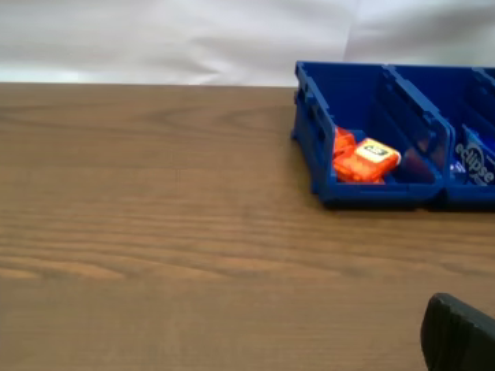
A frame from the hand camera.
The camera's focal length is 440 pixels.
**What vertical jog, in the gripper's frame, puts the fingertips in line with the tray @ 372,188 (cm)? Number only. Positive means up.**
-11.8

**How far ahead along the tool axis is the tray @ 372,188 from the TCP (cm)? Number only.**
26.2

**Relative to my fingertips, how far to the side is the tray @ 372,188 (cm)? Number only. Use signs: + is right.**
13.0

